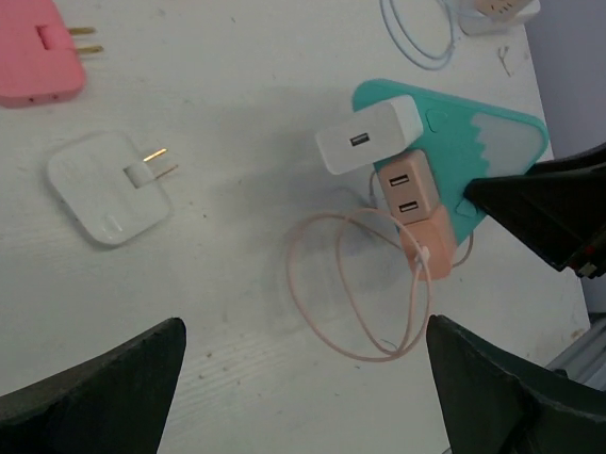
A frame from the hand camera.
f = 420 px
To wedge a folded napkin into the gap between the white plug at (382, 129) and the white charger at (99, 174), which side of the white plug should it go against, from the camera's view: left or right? left
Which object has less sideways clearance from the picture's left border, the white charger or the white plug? the white charger
